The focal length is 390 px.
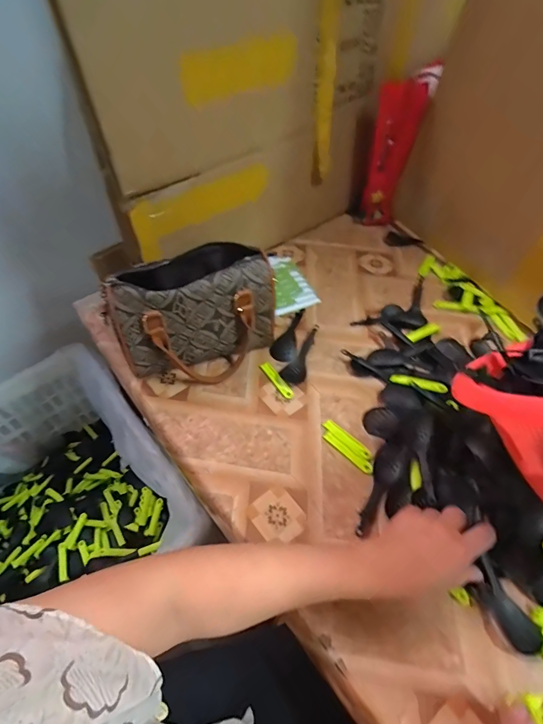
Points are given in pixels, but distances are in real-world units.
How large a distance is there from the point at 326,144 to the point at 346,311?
0.33m

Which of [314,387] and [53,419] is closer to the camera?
[314,387]

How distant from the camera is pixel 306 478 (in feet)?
1.62

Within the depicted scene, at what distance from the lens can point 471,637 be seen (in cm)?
39.1

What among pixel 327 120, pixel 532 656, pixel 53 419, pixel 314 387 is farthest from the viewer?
pixel 53 419

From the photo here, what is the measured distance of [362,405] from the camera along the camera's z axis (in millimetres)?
566

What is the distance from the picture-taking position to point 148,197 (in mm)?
575

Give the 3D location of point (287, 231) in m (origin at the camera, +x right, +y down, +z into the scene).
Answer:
(0.032, -0.273, 0.826)

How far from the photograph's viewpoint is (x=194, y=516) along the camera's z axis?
28.17 inches

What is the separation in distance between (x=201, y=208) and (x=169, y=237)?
0.07 m

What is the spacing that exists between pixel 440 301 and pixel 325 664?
0.59m

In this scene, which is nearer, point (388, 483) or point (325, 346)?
point (388, 483)

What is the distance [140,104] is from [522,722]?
2.523ft

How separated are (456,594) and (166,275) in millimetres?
515

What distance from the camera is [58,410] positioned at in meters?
1.11

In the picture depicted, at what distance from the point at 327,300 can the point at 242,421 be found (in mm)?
300

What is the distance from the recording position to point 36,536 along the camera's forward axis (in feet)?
2.97

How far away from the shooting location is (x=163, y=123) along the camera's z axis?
1.932ft

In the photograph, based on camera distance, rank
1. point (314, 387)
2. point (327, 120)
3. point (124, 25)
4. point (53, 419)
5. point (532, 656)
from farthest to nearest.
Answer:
point (53, 419) → point (327, 120) → point (314, 387) → point (124, 25) → point (532, 656)

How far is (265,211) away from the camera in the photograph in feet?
2.51

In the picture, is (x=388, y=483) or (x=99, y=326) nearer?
(x=388, y=483)

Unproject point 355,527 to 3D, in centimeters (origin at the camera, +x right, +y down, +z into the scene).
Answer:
(9.8, 19.5, 44.8)

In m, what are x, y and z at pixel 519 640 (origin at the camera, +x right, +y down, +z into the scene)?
(0.248, 0.280, 0.384)
